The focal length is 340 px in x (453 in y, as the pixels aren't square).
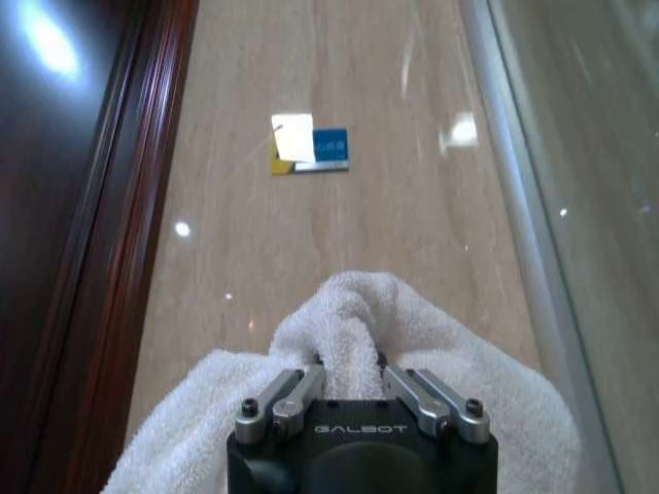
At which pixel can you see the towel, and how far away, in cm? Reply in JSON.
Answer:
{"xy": [340, 308], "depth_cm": 19.4}

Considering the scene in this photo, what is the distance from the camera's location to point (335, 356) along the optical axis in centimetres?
18.2

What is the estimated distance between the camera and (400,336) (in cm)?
20.8

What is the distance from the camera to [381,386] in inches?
6.89

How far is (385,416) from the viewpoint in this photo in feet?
0.457

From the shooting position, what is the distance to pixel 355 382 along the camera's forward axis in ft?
0.576

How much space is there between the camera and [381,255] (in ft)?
1.160

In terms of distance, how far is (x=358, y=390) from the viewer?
173 mm
